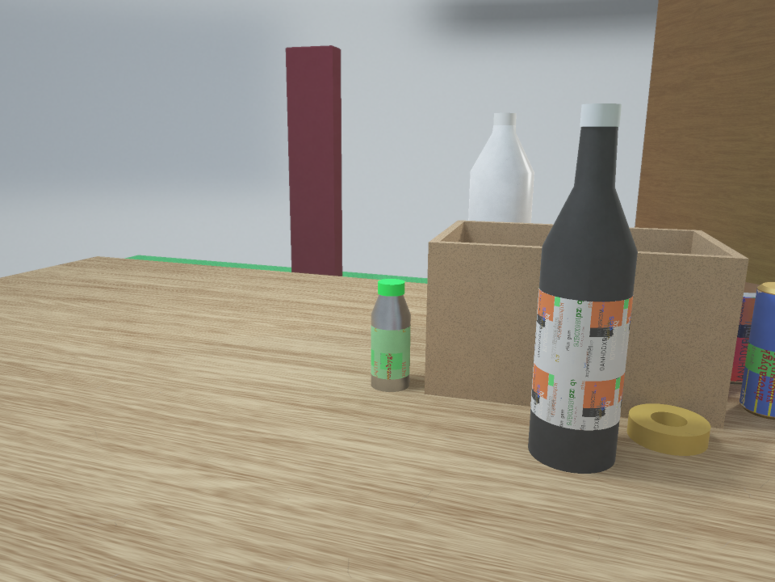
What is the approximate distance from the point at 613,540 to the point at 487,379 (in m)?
0.244

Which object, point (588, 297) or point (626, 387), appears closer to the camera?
point (588, 297)

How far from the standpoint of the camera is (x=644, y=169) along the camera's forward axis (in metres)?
5.607

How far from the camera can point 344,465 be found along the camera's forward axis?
0.527 m

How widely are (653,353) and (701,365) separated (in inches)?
1.78

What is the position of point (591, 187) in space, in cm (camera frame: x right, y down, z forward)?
(16.1, -8.2, 48.4)

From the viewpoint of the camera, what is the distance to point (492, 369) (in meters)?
0.650

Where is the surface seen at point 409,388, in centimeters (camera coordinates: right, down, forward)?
(2.5, 11.0, 69.3)

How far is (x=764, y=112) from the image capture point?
14.061ft

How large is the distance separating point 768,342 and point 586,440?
0.247 metres

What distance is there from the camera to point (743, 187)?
14.749ft

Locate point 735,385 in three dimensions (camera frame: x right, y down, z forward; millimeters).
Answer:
(405, 110, 713)

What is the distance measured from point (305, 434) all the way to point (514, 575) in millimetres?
251

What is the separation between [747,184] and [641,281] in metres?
4.604

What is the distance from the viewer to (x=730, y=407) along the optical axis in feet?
2.135

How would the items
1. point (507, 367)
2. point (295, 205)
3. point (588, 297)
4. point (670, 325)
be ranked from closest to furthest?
point (588, 297)
point (670, 325)
point (507, 367)
point (295, 205)

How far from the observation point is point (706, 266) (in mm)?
572

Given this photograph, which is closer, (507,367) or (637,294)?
(637,294)

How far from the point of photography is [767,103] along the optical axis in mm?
4256

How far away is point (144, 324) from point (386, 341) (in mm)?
447

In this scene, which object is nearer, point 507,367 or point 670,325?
point 670,325

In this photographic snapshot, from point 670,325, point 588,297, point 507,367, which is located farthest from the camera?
point 507,367

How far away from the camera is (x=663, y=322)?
0.594 meters
